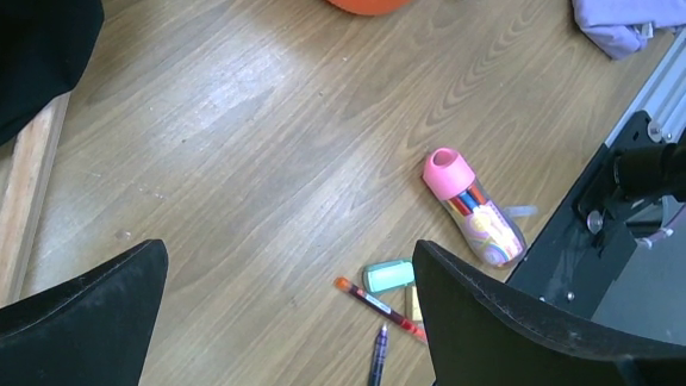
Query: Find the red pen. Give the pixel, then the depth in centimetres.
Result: (376, 305), 43 centimetres
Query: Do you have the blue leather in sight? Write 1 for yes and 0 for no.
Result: 0
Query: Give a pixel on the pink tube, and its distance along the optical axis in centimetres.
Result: (472, 212), 45 centimetres
